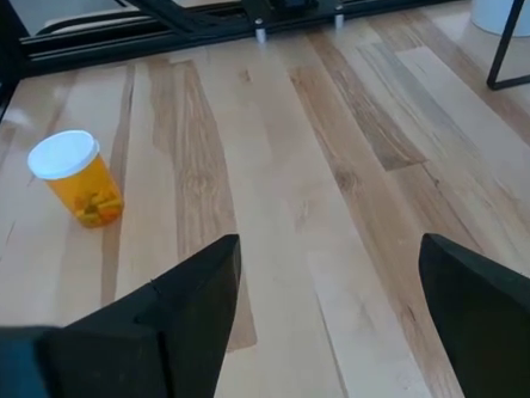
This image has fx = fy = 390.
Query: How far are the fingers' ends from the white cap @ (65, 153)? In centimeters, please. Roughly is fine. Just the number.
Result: 24
